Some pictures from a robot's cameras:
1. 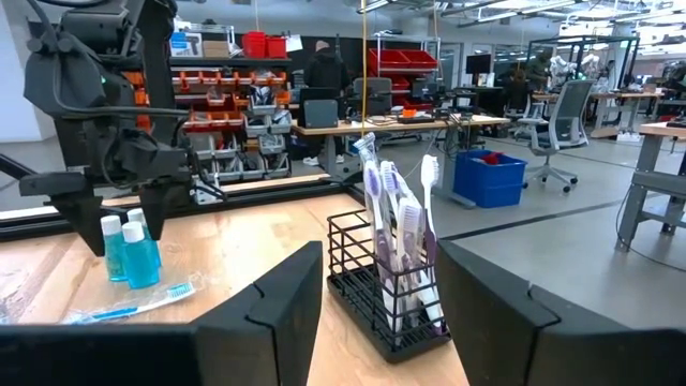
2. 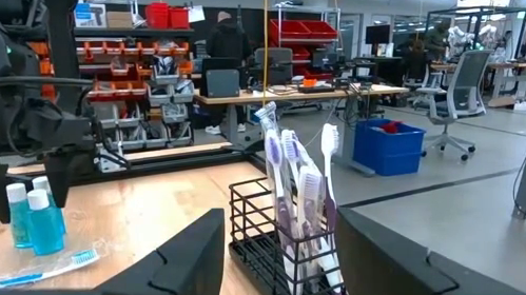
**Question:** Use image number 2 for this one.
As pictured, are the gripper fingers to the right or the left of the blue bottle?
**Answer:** right

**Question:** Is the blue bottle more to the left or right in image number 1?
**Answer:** left

